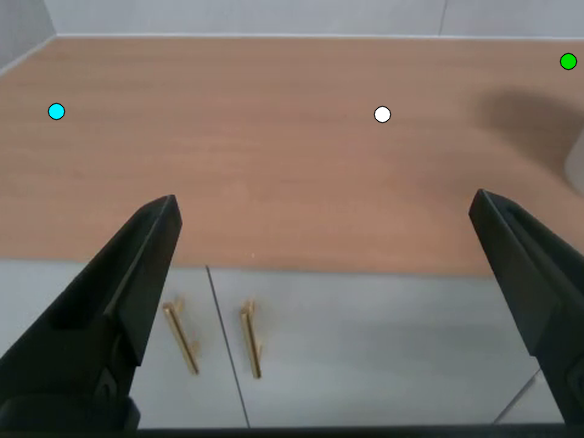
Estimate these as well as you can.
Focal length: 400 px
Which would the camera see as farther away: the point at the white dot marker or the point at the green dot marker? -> point at the green dot marker
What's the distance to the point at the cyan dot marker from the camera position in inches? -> 22
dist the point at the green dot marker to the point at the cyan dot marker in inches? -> 33
